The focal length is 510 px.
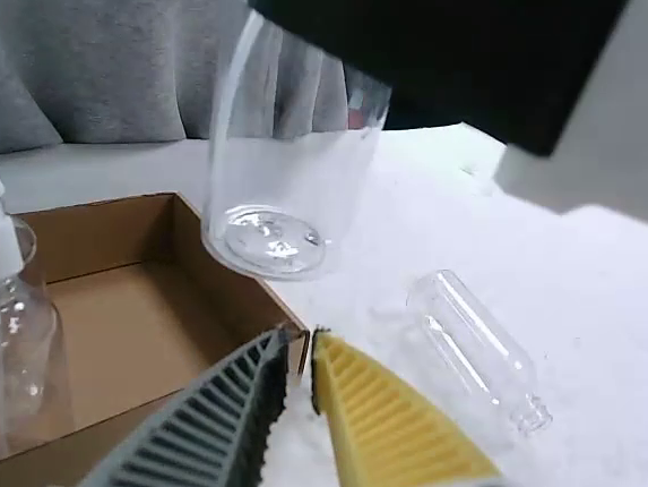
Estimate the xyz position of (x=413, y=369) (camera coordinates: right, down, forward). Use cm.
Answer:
(5.6, 7.9, 32.0)

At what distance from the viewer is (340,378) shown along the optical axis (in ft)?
0.36

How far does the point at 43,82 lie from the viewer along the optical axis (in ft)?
1.38

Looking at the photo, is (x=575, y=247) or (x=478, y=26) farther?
(x=575, y=247)

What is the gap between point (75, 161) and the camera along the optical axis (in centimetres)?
48.0

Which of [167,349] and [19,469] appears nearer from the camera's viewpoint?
[19,469]

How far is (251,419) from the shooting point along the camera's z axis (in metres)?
0.10

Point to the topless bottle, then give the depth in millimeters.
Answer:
[480, 348], 343 millimeters

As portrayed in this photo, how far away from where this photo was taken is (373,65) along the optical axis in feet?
0.32

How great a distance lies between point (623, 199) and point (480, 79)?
32mm

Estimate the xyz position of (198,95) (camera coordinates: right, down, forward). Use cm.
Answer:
(-12.3, -14.5, 50.2)

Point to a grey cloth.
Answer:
(91, 63)

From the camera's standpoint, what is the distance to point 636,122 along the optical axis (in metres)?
0.08

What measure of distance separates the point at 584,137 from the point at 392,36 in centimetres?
3.8

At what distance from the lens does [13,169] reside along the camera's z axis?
1.499ft

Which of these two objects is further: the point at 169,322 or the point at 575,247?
the point at 575,247

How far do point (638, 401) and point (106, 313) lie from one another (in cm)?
34.1

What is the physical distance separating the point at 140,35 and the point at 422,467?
0.44 meters

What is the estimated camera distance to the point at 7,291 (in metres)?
0.18
